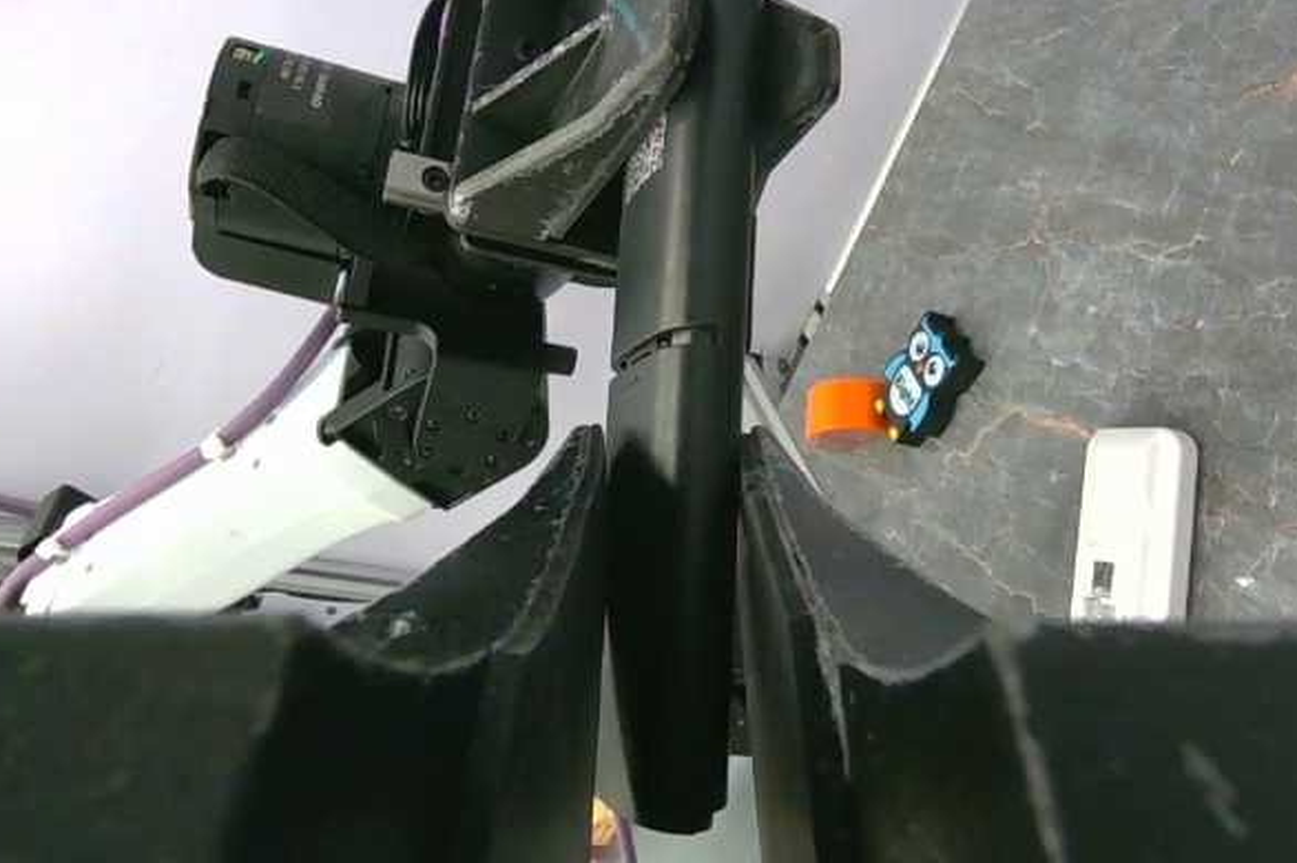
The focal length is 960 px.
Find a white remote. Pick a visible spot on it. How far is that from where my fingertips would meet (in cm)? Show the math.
Where the fingertips would meet: at (675, 443), depth ≈ 15.0 cm
White remote: at (1143, 459), depth ≈ 39.0 cm
Forward = object depth - fingertip depth = 39.0 - 15.0 = 24.0 cm
Right of the fingertips ≈ 18.9 cm
Down from the fingertips ≈ 3.4 cm
Distance = √(forward² + right² + down²) = √(24.0² + 18.9² + 3.4²) = 30.7 cm
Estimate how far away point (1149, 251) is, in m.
0.434
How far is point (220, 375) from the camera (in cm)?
70.9
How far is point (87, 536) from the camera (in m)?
0.392
